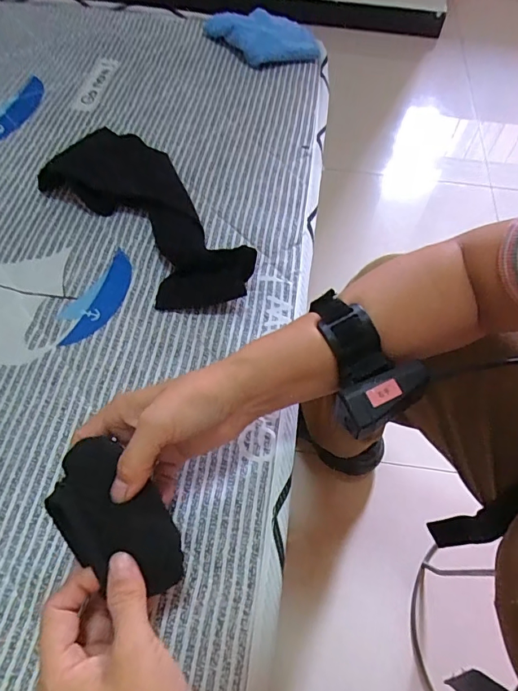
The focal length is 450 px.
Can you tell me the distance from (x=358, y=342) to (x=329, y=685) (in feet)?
2.008

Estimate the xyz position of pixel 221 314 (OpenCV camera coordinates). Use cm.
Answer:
(-3.6, -2.9, 42.2)

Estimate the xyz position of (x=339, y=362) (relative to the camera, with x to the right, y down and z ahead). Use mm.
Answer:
(57, 12, 317)

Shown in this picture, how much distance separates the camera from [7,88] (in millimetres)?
610

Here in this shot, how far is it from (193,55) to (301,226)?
1.258 ft

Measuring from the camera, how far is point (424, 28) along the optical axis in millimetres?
1859

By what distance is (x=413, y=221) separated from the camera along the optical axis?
139.8 centimetres

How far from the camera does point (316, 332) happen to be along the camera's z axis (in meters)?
0.314

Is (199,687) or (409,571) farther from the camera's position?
(409,571)

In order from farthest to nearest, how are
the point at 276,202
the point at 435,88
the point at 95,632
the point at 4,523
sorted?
the point at 435,88, the point at 276,202, the point at 4,523, the point at 95,632

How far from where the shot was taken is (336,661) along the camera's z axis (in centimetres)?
67.6

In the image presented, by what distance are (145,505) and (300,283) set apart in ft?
0.855

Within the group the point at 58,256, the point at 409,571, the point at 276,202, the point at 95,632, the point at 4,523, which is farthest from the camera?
the point at 409,571

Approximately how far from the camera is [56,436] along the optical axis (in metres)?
0.362

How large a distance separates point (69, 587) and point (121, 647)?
0.049 metres

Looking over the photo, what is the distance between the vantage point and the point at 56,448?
35.8 centimetres

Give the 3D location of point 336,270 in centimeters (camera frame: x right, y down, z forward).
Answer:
(26.6, -26.0, 154.0)

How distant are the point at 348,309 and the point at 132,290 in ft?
0.730

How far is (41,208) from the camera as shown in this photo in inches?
19.37

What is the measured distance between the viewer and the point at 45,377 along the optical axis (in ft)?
1.272

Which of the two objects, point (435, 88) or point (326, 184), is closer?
point (326, 184)

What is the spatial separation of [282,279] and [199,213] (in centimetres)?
12.5

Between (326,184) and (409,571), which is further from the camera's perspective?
(326,184)
